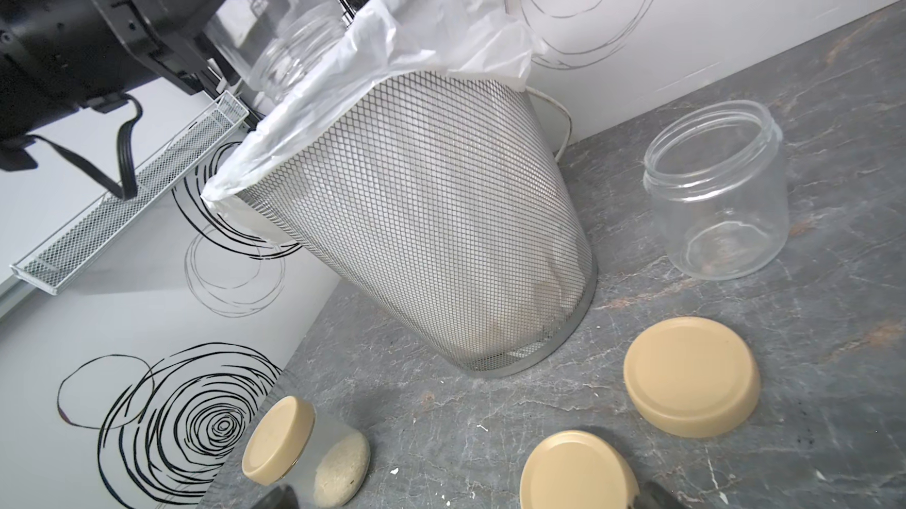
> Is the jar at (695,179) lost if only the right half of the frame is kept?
no
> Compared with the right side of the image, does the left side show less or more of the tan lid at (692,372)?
less
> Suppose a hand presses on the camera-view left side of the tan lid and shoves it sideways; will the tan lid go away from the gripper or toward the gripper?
away from the gripper
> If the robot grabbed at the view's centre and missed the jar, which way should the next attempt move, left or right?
right
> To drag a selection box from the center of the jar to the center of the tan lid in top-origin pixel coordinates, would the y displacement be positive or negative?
positive
